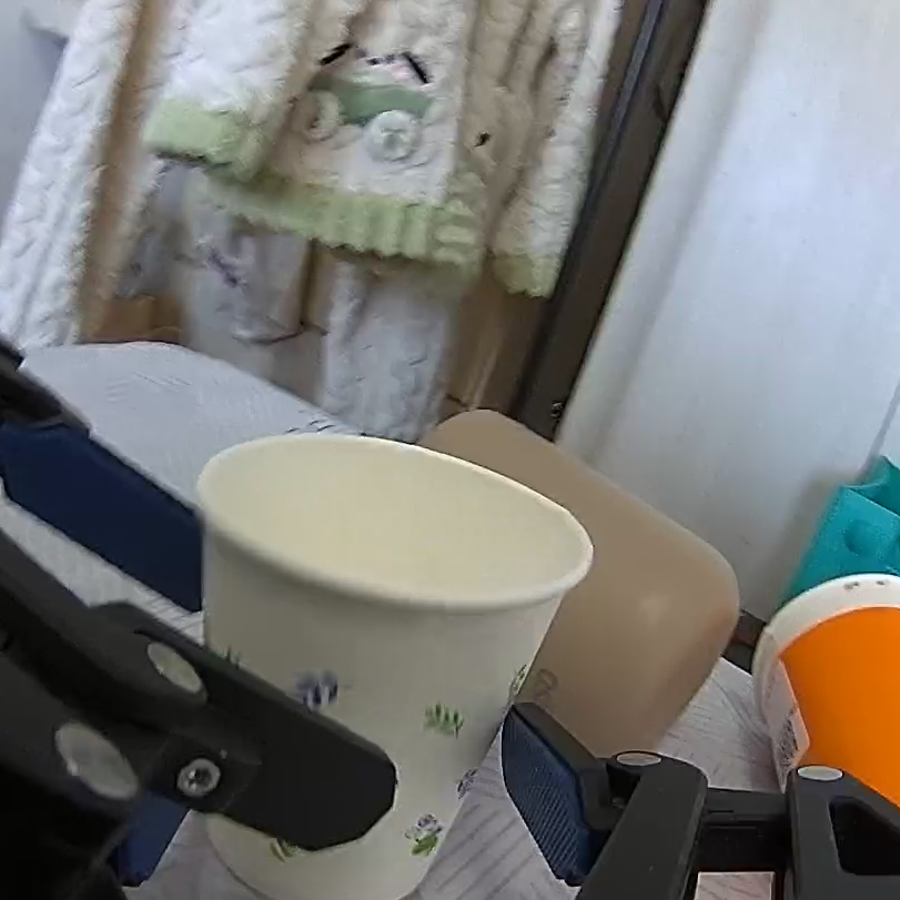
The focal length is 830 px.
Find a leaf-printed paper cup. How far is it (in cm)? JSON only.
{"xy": [403, 613], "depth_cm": 11.0}
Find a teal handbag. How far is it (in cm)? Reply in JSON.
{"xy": [890, 522], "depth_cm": 61.1}
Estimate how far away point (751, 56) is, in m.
0.738
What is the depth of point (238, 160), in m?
0.619
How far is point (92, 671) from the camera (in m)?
0.070
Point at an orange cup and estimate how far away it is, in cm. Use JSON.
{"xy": [866, 663], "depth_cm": 22.1}
